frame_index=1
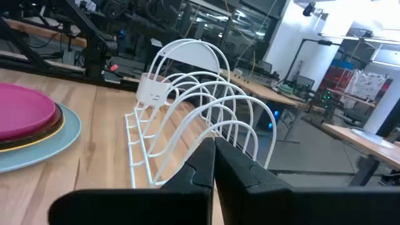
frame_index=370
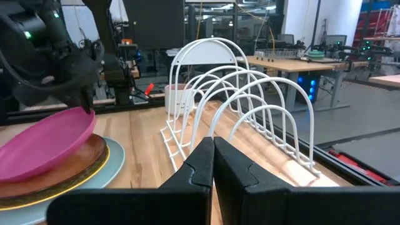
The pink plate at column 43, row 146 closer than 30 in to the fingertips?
Yes.
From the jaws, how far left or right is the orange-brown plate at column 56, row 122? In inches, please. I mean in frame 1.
Left by 10.4 in.
